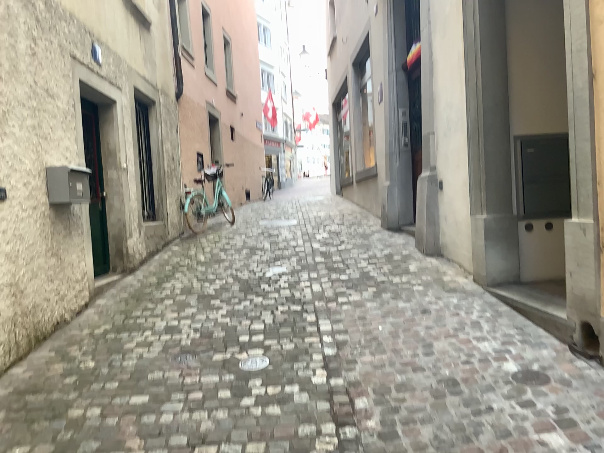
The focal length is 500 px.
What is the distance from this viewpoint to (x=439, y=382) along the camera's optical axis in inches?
105

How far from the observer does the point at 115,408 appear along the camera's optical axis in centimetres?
261

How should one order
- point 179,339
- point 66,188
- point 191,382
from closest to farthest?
point 191,382
point 179,339
point 66,188

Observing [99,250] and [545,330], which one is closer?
[545,330]

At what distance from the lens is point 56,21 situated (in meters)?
4.16

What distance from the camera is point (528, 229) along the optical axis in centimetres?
421

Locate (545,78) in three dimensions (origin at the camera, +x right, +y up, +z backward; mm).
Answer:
(2056, 1234, -4172)

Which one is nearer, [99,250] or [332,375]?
[332,375]

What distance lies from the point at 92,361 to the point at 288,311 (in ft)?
4.91

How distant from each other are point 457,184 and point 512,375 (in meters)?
2.44

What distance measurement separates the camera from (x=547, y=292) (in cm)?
377

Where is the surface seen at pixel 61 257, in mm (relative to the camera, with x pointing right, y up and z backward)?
(-1882, -243, -4020)

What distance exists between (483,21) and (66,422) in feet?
13.2

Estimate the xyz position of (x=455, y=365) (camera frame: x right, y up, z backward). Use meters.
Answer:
(0.89, -0.78, -2.82)

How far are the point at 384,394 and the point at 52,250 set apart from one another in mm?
2742

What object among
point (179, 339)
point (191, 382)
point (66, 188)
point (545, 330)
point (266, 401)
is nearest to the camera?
point (266, 401)

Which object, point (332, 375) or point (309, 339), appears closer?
point (332, 375)

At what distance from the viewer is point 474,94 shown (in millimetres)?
4145

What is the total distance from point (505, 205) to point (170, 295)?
120 inches

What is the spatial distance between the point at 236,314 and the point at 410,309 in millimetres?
1375

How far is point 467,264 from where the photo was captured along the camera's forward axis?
4617 mm

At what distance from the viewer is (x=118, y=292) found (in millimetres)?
4793

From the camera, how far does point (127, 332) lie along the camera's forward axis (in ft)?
12.2
